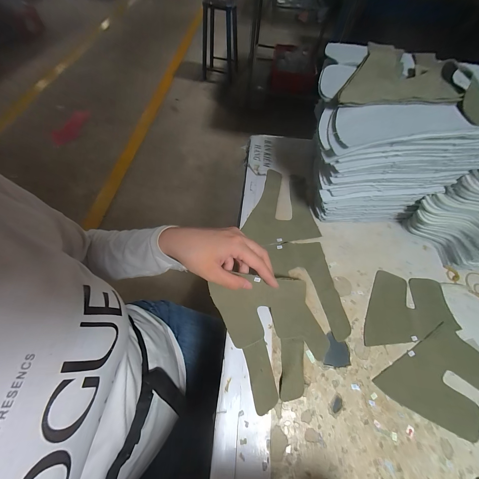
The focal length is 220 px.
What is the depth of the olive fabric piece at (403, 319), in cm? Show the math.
Edge pixels: (363, 327), (460, 327)
Actual size ≈ 14.0 cm
Size in pixels = 460 − 363 = 97 px
Distance from the camera = focal length × actual size / size in pixels = 220 × 14.0 / 97 = 31.8 cm
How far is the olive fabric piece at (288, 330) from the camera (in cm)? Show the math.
Edge pixels: (240, 273), (290, 400)
Actual size ≈ 17.1 cm
Size in pixels = √((290 − 240)² + (400 − 273)²) = 136 px
Distance from the camera = focal length × actual size / size in pixels = 220 × 17.1 / 136 = 27.7 cm
